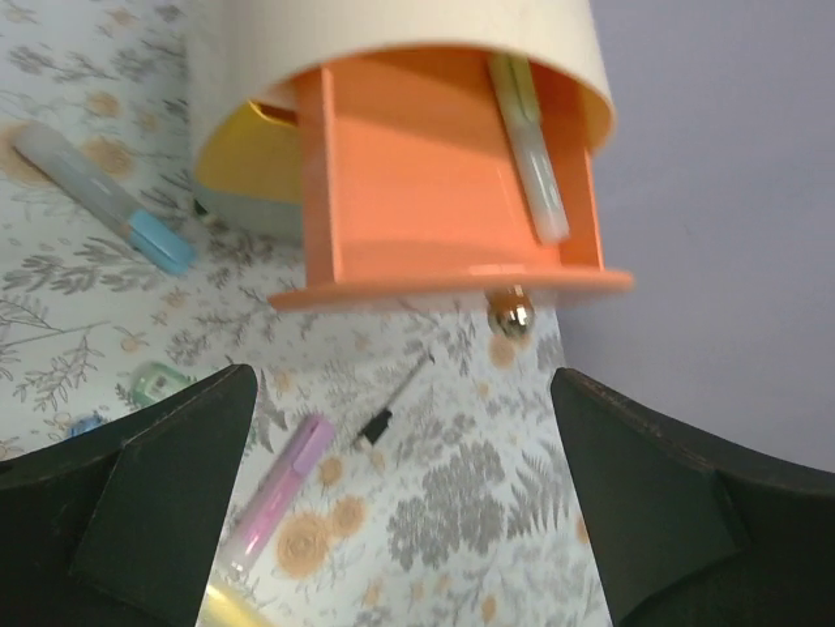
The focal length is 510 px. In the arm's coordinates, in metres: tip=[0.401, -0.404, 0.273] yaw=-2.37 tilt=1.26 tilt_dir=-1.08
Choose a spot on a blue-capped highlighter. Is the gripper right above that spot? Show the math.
Blue-capped highlighter: at (39, 143)
Spot straight below the gripper: (157, 424)
Gap right in the image: about -0.092 m
Gap up in the image: about 0.158 m
Image right, in the arm's axes = (cos(yaw), sin(yaw)) = (cos(-2.37), sin(-2.37)) = (-0.717, -0.697)
Image up, in the arm's axes = (-sin(yaw), cos(yaw)) = (0.697, -0.717)
Move = gap right * image right + gap up * image up = -0.092 * (-0.717, -0.697) + 0.158 * (0.697, -0.717) = (0.176, -0.049) m
Goal = tip + move = (0.401, -0.404) + (0.176, -0.049) = (0.577, -0.453) m
Length of the move = sqrt(0.176^2 + (-0.049)^2) = 0.183 m
Lined up (within 0.02 m)? 0.183 >= 0.02, so no
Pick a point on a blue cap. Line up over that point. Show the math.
Blue cap: at (158, 242)
Spot straight below the gripper: (157, 424)
Gap right in the image: about -0.020 m
Gap up in the image: about 0.114 m
Image right, in the arm's axes = (cos(yaw), sin(yaw)) = (cos(-2.37), sin(-2.37)) = (-0.717, -0.697)
Image up, in the arm's axes = (-sin(yaw), cos(yaw)) = (0.697, -0.717)
Move = gap right * image right + gap up * image up = -0.020 * (-0.717, -0.697) + 0.114 * (0.697, -0.717) = (0.094, -0.068) m
Goal = tip + move = (0.401, -0.404) + (0.094, -0.068) = (0.495, -0.472) m
Length of the move = sqrt(0.094^2 + (-0.068)^2) = 0.116 m
Lined up before the move (within 0.02 m)? 0.116 >= 0.02, so no
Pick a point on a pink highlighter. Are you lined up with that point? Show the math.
Pink highlighter: at (296, 460)
Spot straight below the gripper: (157, 424)
Gap right in the image: about 0.094 m
Gap up in the image: about -0.021 m
Image right, in the arm's axes = (cos(yaw), sin(yaw)) = (cos(-2.37), sin(-2.37)) = (-0.717, -0.697)
Image up, in the arm's axes = (-sin(yaw), cos(yaw)) = (0.697, -0.717)
Move = gap right * image right + gap up * image up = 0.094 * (-0.717, -0.697) + (-0.021) * (0.697, -0.717) = (-0.082, -0.050) m
Goal = tip + move = (0.401, -0.404) + (-0.082, -0.050) = (0.319, -0.454) m
Length of the move = sqrt((-0.082)^2 + (-0.050)^2) = 0.096 m
Lined up (within 0.02 m)? 0.096 >= 0.02, so no
